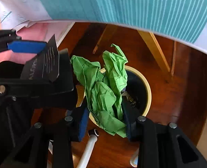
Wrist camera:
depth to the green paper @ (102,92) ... 94 mm.
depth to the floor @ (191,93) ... 489 mm.
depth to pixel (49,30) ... 372 mm.
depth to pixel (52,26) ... 374 mm.
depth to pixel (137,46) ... 659 mm.
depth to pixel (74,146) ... 574 mm.
